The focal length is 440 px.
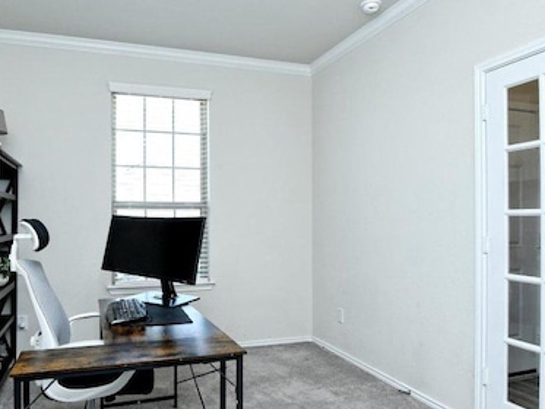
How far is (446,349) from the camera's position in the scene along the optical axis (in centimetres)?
299

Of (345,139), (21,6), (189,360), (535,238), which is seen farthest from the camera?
(345,139)

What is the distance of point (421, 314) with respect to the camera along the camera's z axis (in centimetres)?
319

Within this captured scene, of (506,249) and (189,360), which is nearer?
(189,360)

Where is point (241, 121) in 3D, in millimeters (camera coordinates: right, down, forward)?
(-319, -812, 4394)

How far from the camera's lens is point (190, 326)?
216 cm

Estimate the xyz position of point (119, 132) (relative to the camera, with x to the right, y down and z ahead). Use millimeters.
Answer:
(-1419, -664, 3962)

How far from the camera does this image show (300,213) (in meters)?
4.61

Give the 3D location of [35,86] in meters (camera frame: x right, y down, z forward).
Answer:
(-2.05, -1.02, 3.65)

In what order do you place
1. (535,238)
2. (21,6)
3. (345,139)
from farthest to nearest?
(345,139) > (21,6) > (535,238)

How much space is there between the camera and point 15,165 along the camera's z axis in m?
3.30

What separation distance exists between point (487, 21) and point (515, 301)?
1.61m

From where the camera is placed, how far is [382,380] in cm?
352

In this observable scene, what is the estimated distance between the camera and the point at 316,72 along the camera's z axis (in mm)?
4604

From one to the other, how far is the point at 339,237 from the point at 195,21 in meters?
2.24

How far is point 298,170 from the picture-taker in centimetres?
463

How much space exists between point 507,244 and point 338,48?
2339 mm

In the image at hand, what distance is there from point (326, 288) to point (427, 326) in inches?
52.4

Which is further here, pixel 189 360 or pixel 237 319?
pixel 237 319

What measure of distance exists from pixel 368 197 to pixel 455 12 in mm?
1449

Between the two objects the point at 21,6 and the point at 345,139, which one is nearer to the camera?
the point at 21,6

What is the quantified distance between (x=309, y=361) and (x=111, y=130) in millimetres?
2715

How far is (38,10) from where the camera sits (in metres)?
3.21
